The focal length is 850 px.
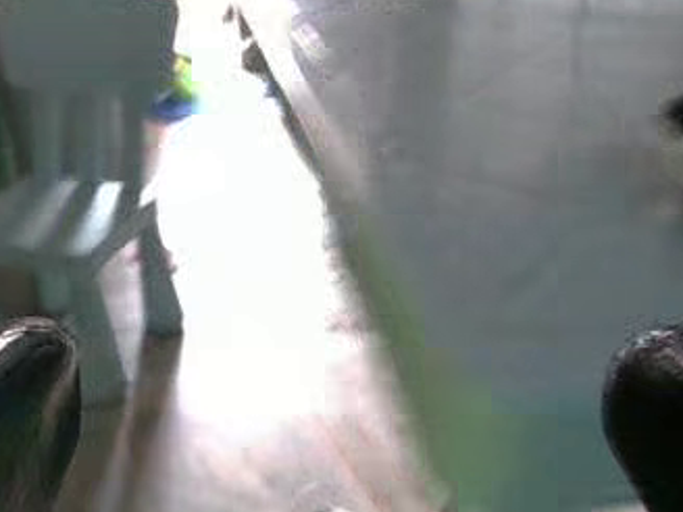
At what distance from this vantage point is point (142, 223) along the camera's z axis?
1.405 metres

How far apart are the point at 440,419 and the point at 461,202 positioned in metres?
0.140

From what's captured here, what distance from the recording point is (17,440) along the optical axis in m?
0.076

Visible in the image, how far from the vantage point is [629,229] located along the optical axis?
0.334 meters

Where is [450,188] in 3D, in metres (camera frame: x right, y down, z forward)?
(0.047, -0.029, 0.372)

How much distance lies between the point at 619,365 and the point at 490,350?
5.77 inches

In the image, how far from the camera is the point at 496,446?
223 millimetres

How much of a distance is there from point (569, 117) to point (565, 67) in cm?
12.3

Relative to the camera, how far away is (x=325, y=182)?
400 millimetres

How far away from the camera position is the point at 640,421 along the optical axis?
0.312 feet

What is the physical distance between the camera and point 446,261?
301 millimetres

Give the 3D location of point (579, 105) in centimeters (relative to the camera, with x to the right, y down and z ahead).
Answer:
(13.7, -8.7, 50.1)

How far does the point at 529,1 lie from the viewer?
787 millimetres

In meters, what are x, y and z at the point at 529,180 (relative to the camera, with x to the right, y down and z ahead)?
(0.084, -0.033, 0.384)

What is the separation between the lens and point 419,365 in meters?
0.252
